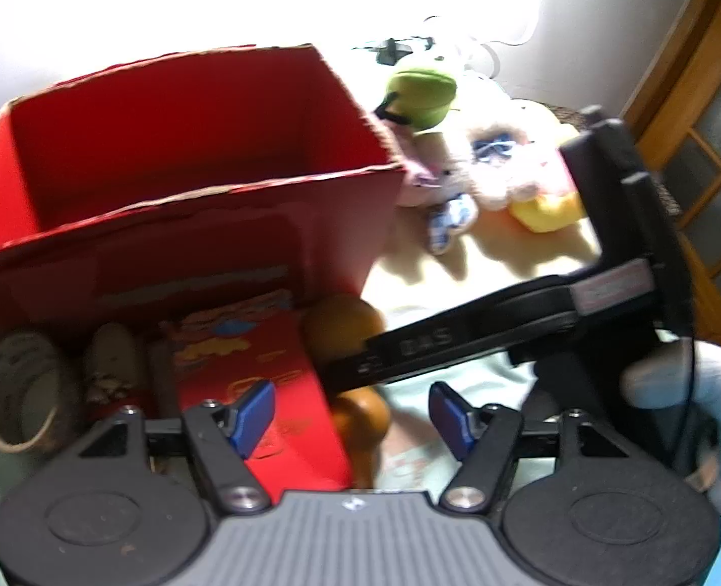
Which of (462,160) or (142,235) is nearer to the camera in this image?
(142,235)

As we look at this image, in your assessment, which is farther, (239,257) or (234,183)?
(234,183)

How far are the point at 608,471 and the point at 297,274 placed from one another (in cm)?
21.4

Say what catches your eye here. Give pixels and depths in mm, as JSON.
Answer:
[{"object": "packet", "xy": [264, 360], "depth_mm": 215}]

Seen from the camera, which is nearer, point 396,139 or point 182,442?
point 182,442

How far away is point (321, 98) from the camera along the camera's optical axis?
297 mm

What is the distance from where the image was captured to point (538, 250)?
381 millimetres

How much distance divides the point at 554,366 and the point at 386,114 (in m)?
0.271

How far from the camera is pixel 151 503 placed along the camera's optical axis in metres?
0.051

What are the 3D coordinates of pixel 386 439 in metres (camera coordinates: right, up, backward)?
(0.018, -0.101, -0.245)

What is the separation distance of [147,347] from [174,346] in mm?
56

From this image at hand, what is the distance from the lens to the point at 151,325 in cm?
22.7

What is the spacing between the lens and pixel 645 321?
11.1 cm

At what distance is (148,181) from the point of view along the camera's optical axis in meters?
0.328

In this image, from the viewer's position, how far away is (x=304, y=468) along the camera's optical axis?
7.30 inches

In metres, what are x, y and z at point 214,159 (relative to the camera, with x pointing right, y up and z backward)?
(-0.150, 0.138, -0.348)

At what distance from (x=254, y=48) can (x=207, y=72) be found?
0.149 feet

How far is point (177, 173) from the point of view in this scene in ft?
1.118
